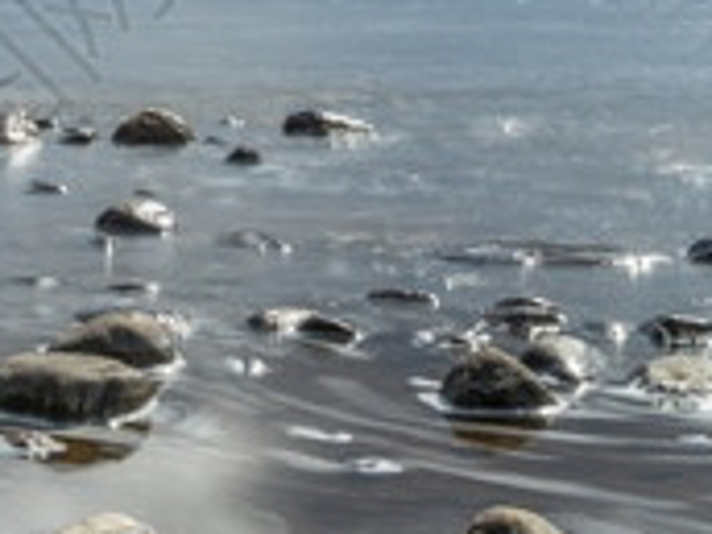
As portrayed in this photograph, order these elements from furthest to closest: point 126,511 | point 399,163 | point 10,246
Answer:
point 399,163 → point 10,246 → point 126,511

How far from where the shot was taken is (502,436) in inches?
769

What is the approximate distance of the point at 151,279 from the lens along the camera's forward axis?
2800cm

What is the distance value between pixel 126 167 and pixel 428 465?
931 inches

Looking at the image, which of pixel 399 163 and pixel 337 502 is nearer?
pixel 337 502

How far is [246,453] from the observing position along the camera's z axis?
60.7 ft

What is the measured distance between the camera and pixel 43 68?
78647 millimetres

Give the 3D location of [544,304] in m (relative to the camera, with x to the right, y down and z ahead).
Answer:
(1.95, 0.39, 26.38)

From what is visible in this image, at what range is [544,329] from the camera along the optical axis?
25068 millimetres

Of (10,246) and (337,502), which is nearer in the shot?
(337,502)

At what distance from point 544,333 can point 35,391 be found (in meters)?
6.87

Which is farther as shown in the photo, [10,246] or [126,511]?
[10,246]

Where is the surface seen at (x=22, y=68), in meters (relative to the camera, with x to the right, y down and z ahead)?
(-10.88, -6.52, 78.53)

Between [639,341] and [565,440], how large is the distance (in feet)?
18.0

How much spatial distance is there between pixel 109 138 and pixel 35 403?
1111 inches

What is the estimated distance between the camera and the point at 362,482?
17688mm

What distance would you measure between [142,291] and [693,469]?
9.57m

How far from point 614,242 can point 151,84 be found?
35586 mm

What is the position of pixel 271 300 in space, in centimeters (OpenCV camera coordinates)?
(-94, 36, 2663)

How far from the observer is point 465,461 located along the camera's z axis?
18.5 meters

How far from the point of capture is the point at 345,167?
141 ft

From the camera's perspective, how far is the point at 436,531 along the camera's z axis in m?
16.3

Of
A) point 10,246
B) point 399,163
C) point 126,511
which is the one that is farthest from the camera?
point 399,163
